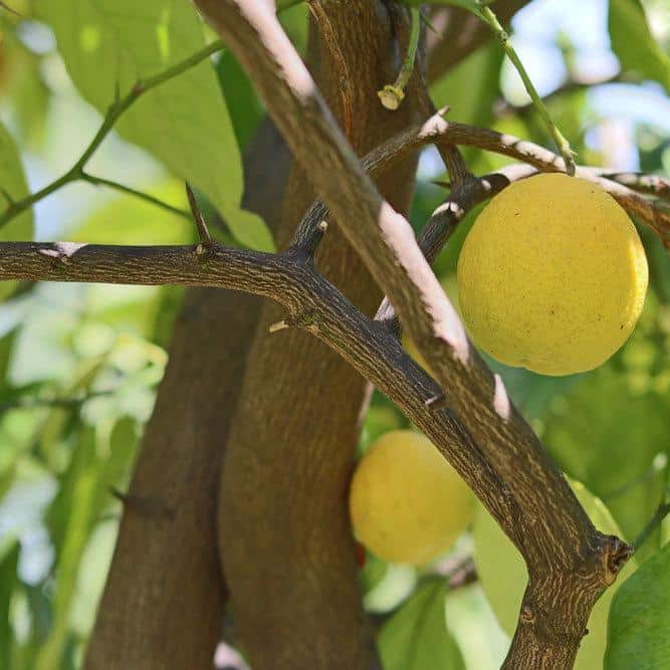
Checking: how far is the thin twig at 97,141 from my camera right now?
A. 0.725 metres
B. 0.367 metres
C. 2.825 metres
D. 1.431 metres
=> A
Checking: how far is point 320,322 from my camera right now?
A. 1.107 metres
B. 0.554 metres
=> B
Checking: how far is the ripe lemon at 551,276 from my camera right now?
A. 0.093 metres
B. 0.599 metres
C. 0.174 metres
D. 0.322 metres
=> B
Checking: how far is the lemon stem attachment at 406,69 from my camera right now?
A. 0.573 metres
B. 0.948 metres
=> A
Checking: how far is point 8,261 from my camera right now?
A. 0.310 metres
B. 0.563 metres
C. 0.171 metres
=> B
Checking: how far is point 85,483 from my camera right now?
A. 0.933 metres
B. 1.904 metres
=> A
